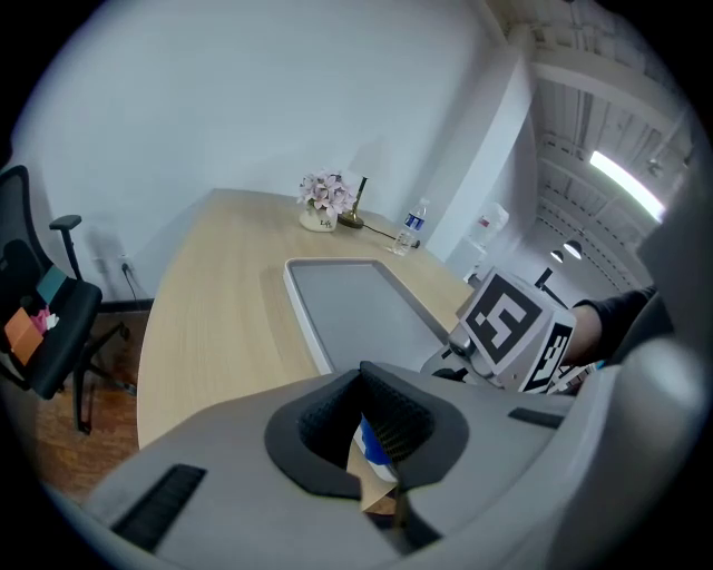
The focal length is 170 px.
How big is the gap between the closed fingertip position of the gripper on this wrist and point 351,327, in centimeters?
16.3

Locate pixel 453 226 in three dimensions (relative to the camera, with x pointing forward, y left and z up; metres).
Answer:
(1.242, -0.794, 0.472)

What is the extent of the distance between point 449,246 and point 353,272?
53.52 inches

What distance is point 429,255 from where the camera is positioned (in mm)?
824

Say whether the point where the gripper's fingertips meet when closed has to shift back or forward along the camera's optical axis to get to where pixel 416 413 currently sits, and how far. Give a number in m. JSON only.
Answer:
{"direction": "back", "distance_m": 0.051}

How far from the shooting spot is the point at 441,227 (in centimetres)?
118.3

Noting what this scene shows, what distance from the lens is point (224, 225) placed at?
1.228 ft

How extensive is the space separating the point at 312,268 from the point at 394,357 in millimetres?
237

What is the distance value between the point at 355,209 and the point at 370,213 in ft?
1.285

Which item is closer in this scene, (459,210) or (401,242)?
(401,242)

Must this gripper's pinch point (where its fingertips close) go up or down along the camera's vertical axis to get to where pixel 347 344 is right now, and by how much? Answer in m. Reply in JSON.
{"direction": "down", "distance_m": 0.038}

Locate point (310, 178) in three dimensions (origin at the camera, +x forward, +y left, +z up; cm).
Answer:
(42.9, 13.8, 30.3)

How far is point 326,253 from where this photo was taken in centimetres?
45.6

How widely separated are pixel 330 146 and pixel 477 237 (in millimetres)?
1607

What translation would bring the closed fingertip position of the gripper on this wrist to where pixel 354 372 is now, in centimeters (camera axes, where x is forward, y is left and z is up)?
(-1.1, 1.0, -0.3)

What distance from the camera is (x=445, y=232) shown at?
1.240 metres

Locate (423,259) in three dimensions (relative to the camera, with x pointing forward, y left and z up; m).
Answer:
(0.729, -0.299, 0.107)

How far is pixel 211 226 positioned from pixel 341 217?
48.4cm

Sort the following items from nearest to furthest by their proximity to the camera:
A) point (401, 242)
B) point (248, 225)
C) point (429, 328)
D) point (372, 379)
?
1. point (372, 379)
2. point (429, 328)
3. point (248, 225)
4. point (401, 242)

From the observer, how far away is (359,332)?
0.269m

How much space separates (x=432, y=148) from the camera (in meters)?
0.936

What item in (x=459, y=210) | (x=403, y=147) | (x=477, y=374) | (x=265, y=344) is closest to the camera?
(x=477, y=374)

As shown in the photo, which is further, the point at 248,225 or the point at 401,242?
the point at 401,242

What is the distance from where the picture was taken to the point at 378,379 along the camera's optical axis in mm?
84

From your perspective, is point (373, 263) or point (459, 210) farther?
point (459, 210)

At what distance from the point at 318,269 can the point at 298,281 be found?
6.1 centimetres

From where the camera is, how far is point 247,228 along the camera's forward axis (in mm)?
404
